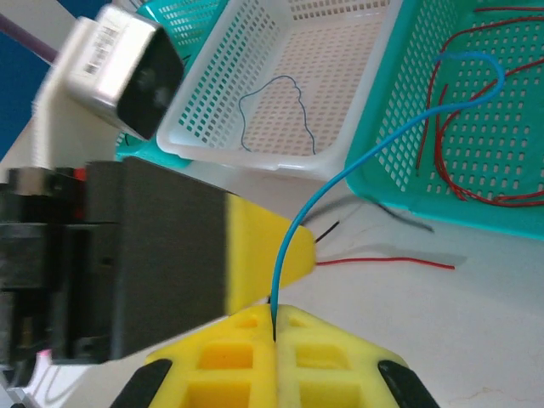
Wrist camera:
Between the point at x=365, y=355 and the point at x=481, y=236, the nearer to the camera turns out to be the point at x=365, y=355.
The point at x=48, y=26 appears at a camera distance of 61 cm.
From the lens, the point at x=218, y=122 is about 49 cm away.
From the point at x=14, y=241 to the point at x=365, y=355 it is 10 cm.
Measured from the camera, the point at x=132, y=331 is 9 cm away.
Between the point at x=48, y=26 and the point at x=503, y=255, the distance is 79 cm.
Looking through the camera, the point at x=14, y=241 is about 9 cm away.
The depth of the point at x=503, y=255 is 29 cm.
